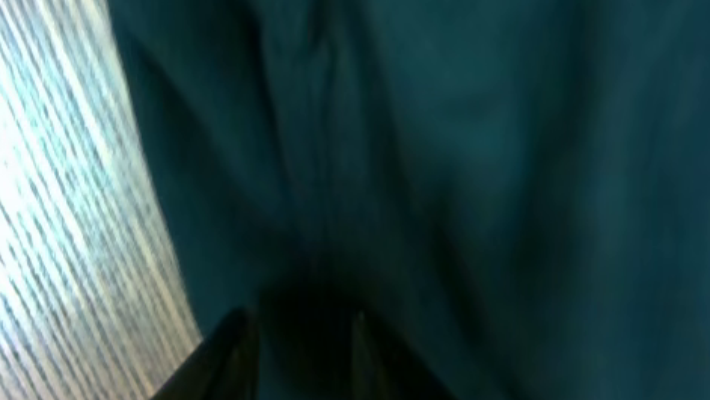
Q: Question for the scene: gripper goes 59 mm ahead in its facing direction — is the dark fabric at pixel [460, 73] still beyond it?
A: nope
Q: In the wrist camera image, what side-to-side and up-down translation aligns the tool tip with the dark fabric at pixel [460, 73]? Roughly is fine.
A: 35 mm right / 42 mm up
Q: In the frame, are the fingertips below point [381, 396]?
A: nope
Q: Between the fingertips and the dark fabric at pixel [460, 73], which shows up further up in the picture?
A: the dark fabric at pixel [460, 73]
